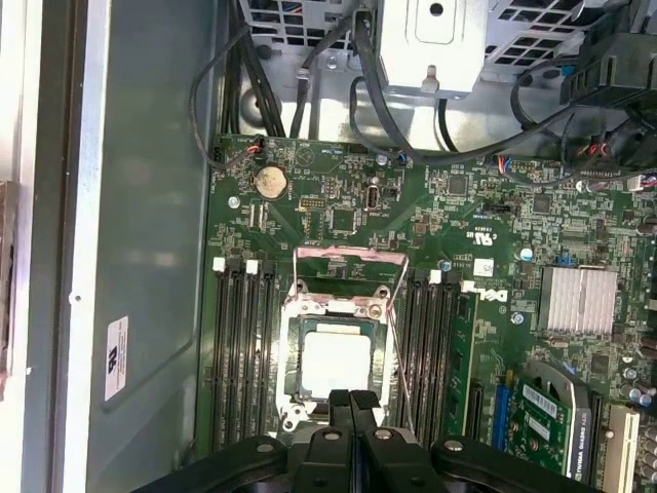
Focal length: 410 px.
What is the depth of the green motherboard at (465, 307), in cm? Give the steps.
True size: about 30.8 cm
Edges: (202, 295), (648, 316)
Size in pixels = sqrt((648 - 202)^2 + (316 - 295)^2) = 446 px
Distance from the camera = focal length * true size / size in pixels = 410 * 30.8 / 446 = 28.3 cm
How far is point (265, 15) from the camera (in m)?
0.237
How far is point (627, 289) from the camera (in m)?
0.279
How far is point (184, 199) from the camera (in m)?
0.229
